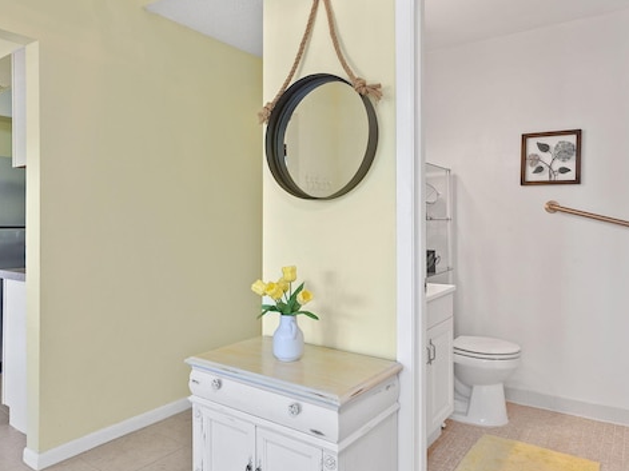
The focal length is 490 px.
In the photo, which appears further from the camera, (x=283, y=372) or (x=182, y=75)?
(x=182, y=75)

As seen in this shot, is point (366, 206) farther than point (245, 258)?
No

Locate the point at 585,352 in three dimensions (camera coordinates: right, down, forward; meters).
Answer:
(1.64, 0.71, 2.98)

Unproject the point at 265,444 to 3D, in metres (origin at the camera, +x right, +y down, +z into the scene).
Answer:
(-0.17, 0.72, 1.66)

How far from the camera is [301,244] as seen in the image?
2050 millimetres

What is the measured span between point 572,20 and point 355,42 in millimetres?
1852

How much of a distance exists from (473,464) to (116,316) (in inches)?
79.2

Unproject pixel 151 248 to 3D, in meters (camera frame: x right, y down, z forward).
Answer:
(-0.97, 0.08, 2.87)

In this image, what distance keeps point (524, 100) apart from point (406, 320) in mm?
2082

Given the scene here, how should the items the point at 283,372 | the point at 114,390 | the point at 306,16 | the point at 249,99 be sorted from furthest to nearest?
the point at 249,99 > the point at 114,390 > the point at 306,16 > the point at 283,372

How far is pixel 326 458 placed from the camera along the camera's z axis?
151 cm

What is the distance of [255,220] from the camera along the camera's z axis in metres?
3.53

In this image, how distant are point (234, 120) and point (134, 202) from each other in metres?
0.95

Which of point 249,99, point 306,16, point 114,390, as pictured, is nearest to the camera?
point 306,16

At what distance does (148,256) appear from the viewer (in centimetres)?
286

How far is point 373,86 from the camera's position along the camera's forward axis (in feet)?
5.87

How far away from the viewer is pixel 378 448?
168 cm

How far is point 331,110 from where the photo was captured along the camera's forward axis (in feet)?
6.53

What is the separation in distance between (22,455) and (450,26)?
3437mm

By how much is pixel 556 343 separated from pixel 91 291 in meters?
2.77

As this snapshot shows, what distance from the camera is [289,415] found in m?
1.59

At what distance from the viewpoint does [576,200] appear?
2.99 metres

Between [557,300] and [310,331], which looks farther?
[557,300]
